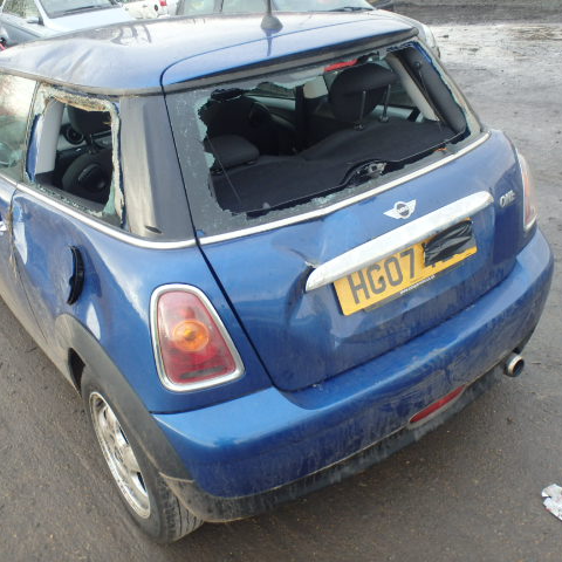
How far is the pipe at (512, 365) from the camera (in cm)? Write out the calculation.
Edges: (514, 353), (514, 377)
True size ≈ 8.6 cm
Apparent size = 377 − 353 = 24 px
Focal length ≈ 610 px
Depth = focal length × true size / apparent size = 610 × 8.6 / 24 = 218.6 cm
